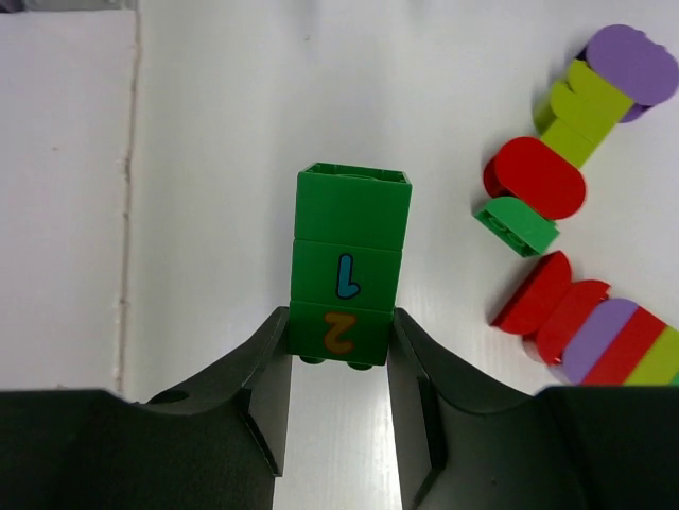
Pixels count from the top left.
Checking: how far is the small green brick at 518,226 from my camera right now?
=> I'd say 26.5 cm.
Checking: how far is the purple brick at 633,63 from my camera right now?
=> I'd say 26.6 cm.
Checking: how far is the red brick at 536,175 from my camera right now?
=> I'd say 26.6 cm.
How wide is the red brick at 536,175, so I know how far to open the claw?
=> About 3.9 cm, judging by the image.
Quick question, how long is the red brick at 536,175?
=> I'd say 6.2 cm.
